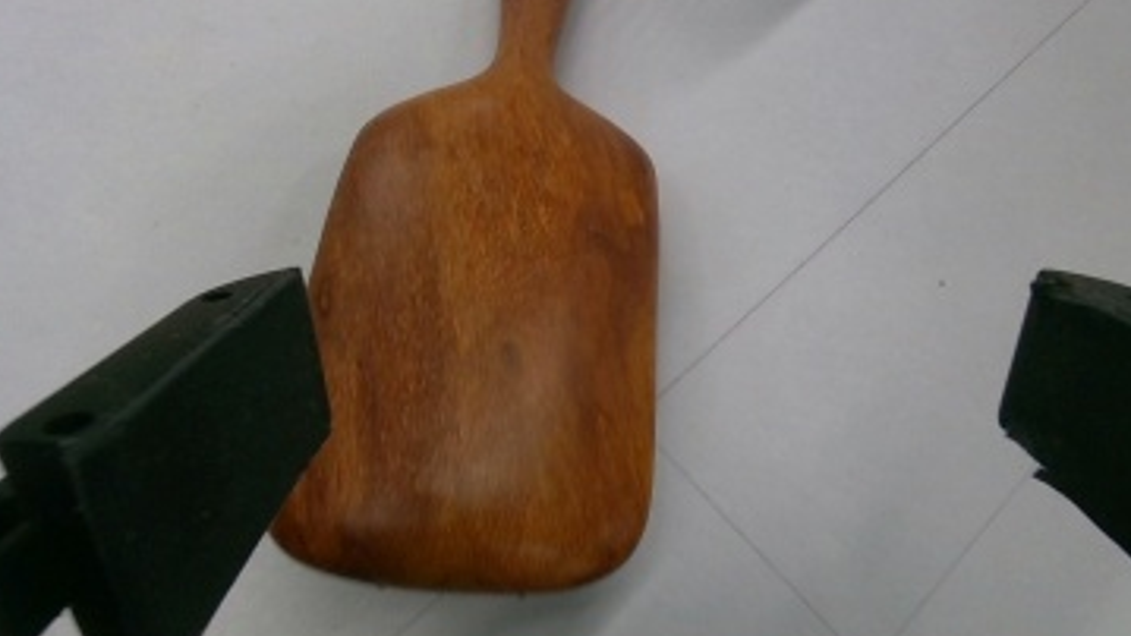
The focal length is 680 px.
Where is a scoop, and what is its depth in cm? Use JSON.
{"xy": [474, 489], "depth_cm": 13.4}
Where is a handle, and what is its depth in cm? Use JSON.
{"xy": [533, 42], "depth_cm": 19.6}
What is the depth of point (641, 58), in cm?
22.9
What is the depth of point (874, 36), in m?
0.241
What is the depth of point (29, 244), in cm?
19.2
